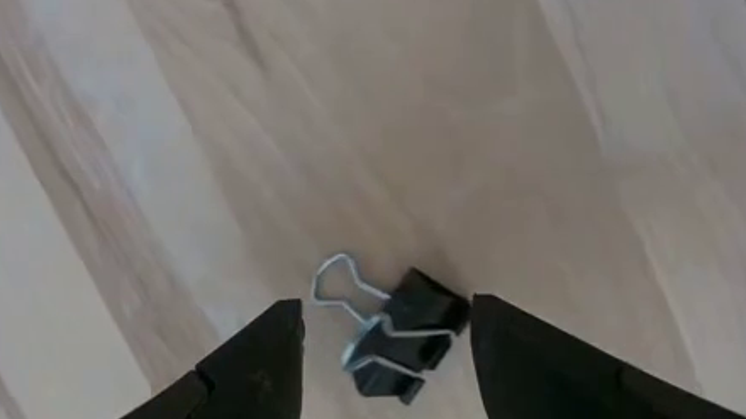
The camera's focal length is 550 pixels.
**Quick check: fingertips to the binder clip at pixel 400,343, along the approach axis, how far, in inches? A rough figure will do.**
1 in along the approach axis.

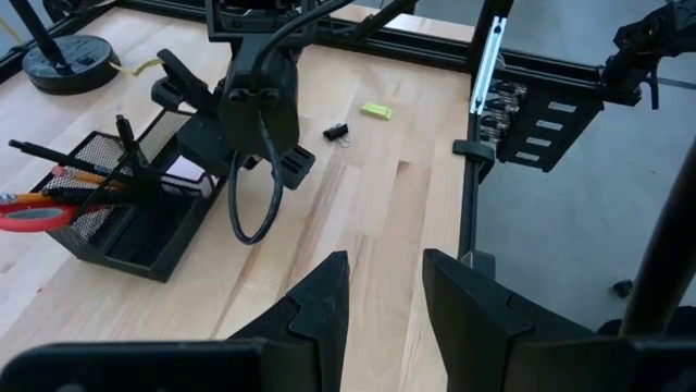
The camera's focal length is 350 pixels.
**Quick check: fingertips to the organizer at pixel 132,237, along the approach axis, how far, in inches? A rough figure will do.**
10 in along the approach axis.

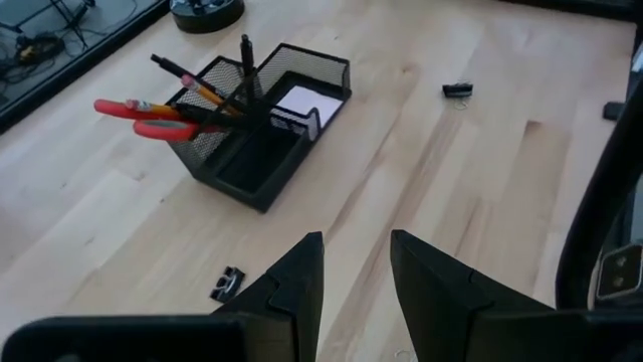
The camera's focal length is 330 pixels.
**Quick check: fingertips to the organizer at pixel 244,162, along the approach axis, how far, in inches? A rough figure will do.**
10 in along the approach axis.

